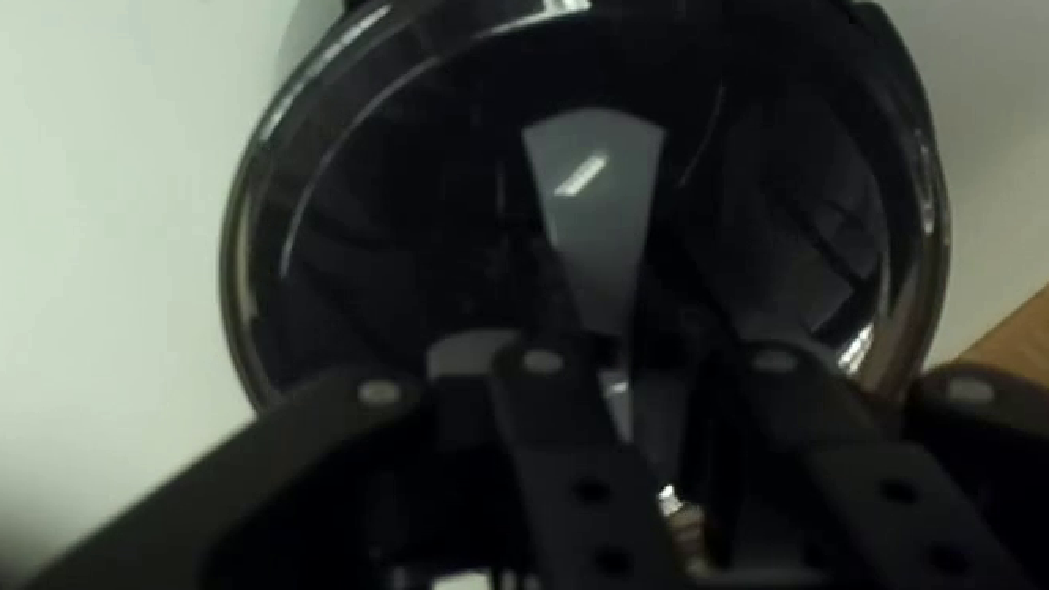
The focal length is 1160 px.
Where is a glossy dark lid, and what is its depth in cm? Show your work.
Position in the image: (666, 33)
Endpoints: (243, 162), (933, 147)
Apparent size = √((933 − 243)² + (162 − 147)²) = 690 px
Real size ≈ 10.7 cm
Depth = focal length × real size / apparent size = 1160 × 10.7 / 690 = 18.0 cm
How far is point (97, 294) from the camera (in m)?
0.284
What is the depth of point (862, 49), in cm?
17.2
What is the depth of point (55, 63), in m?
0.263
